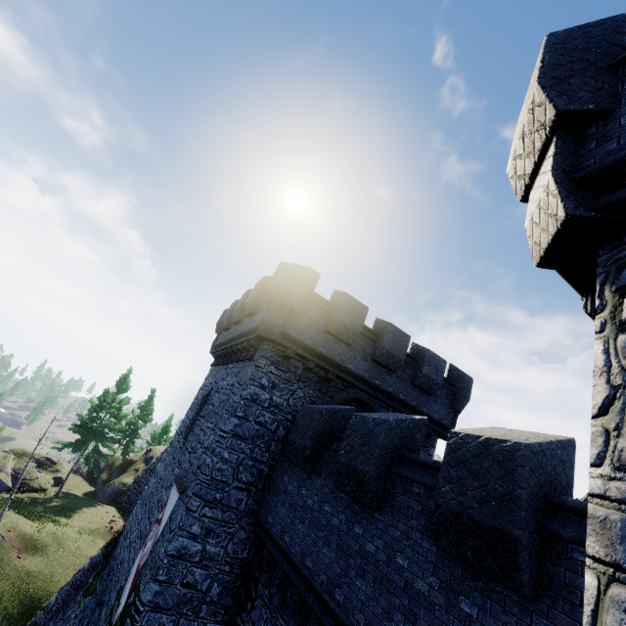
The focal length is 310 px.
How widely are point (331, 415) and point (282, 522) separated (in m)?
3.33

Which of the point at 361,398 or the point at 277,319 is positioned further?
the point at 361,398

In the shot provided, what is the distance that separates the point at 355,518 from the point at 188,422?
12.6 meters

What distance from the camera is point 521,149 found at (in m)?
4.45

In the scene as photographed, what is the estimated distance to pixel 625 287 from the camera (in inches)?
113

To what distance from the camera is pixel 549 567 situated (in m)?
3.98

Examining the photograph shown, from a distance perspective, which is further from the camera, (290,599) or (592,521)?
(290,599)

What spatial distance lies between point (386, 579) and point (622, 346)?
557cm

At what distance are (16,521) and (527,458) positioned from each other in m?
26.4

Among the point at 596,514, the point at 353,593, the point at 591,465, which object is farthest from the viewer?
the point at 353,593

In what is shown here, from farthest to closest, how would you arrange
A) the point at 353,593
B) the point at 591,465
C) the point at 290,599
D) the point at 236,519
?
the point at 236,519 → the point at 290,599 → the point at 353,593 → the point at 591,465

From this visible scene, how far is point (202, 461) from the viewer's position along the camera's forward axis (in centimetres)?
1092

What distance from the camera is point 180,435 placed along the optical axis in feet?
54.7

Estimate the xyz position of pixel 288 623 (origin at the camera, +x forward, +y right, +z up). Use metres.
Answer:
(7.40, -0.59, -7.34)

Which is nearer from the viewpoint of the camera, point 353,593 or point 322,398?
point 353,593

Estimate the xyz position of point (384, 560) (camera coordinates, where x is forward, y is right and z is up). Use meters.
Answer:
(5.86, 1.35, -4.64)

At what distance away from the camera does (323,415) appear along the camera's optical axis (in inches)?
378

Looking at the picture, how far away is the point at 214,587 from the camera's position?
31.9 feet

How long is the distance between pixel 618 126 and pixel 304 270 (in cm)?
963

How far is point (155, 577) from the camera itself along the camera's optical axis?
9.21 m

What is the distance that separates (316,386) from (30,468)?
111 ft

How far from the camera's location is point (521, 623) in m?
3.92

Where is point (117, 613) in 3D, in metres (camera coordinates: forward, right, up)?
(9.73, -6.06, -9.35)
